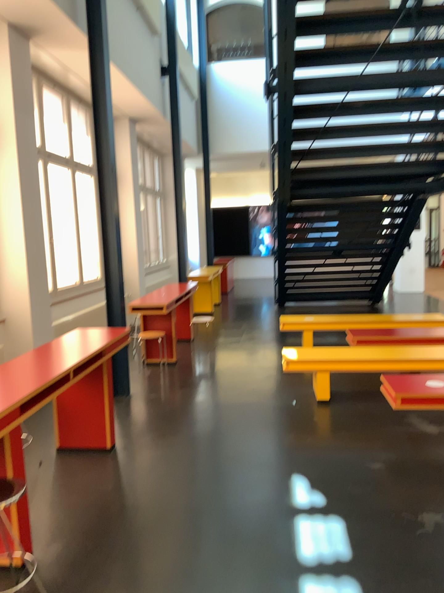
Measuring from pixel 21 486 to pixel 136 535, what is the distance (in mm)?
694

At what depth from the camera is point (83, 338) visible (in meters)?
3.61

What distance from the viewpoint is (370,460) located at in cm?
356

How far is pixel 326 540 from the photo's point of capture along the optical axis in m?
2.68

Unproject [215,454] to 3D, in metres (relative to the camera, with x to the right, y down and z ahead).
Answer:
(-0.05, 1.25, 3.76)

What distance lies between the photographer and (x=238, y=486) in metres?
3.26

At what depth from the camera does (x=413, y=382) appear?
409cm

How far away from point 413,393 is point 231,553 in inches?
85.1

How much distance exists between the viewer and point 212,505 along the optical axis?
305cm

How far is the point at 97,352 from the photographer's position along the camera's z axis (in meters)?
3.50

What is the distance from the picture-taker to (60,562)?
2.57 m

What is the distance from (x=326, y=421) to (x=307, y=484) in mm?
1077

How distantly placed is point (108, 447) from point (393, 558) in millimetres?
2262

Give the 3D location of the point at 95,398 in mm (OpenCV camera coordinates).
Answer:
(-1004, 861, 3916)

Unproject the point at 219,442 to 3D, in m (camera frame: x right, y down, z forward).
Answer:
(-0.01, 1.22, 3.96)

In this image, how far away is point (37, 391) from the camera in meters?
2.68
